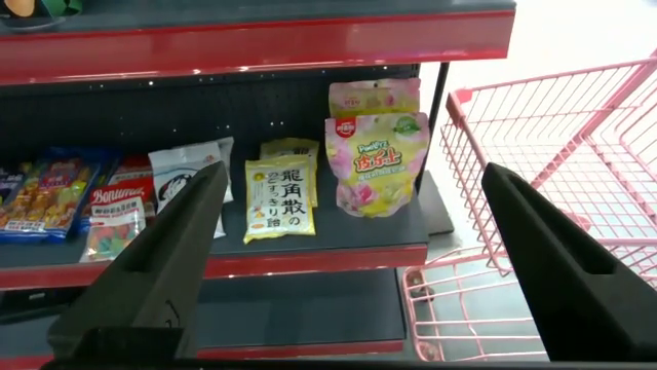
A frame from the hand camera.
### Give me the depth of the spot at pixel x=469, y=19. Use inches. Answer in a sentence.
Along the camera's viewing axis, the spot at pixel x=469, y=19 is 11.4 inches out.

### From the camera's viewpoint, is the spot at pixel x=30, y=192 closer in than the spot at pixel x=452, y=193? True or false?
True.

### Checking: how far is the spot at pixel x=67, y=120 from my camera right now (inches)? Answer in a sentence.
From the viewpoint of this photo, the spot at pixel x=67, y=120 is 28.4 inches away.

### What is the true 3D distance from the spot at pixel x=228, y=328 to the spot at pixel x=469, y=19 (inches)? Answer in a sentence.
In the real scene, the spot at pixel x=228, y=328 and the spot at pixel x=469, y=19 are separated by 35.2 inches, point to point.

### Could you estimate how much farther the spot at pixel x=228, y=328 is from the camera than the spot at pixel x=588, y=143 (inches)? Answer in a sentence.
Seen from the camera, the spot at pixel x=228, y=328 lies further off than the spot at pixel x=588, y=143 by about 8.8 inches.

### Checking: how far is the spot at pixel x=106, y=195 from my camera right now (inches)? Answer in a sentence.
From the viewpoint of this photo, the spot at pixel x=106, y=195 is 25.9 inches away.

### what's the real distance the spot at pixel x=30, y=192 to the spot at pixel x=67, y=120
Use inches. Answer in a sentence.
A straight line from the spot at pixel x=30, y=192 to the spot at pixel x=67, y=120 would be 6.4 inches long.

